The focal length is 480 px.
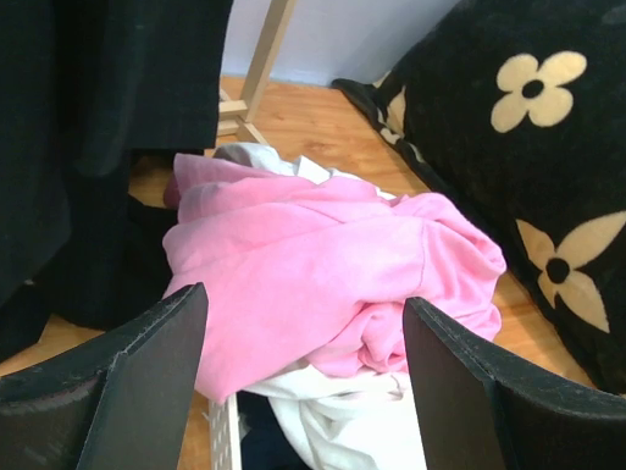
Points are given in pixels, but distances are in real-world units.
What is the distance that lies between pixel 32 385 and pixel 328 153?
62.5 cm

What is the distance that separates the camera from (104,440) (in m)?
0.076

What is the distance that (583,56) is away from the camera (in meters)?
0.556

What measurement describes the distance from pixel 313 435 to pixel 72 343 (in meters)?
0.194

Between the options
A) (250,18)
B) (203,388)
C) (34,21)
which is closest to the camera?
(34,21)

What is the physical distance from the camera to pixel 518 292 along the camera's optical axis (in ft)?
2.092

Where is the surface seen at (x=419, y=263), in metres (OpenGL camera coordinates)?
(0.066, -0.018, -0.297)

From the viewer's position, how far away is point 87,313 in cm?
32.8

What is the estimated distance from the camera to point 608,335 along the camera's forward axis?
0.526 meters

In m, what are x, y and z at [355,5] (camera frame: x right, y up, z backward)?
(0.066, 0.358, -0.748)

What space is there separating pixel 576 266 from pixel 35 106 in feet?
1.833

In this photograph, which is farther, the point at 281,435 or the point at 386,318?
the point at 281,435

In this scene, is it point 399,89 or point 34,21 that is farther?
point 399,89

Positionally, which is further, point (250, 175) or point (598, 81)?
point (598, 81)

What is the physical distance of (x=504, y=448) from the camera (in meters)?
0.072

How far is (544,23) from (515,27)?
0.034m

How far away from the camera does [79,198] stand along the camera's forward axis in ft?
0.869

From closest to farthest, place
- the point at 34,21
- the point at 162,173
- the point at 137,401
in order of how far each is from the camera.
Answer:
the point at 137,401, the point at 34,21, the point at 162,173

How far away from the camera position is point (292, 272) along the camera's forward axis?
0.273 metres

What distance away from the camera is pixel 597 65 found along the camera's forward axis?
0.546m

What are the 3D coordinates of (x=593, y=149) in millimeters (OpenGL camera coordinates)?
(308, 94, -525)

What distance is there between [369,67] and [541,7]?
31.6 centimetres

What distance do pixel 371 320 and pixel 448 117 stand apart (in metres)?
0.454
